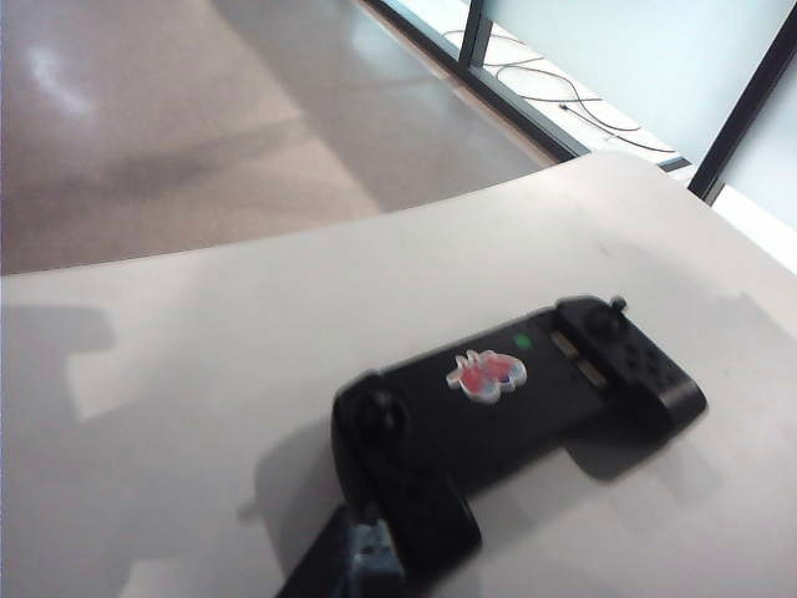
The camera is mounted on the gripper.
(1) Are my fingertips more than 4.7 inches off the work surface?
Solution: yes
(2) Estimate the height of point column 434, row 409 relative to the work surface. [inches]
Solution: 1.3 inches
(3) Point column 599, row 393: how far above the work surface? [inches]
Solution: 1.1 inches
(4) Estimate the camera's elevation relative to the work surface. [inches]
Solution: 11.6 inches
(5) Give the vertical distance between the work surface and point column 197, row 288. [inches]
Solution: 0.0 inches
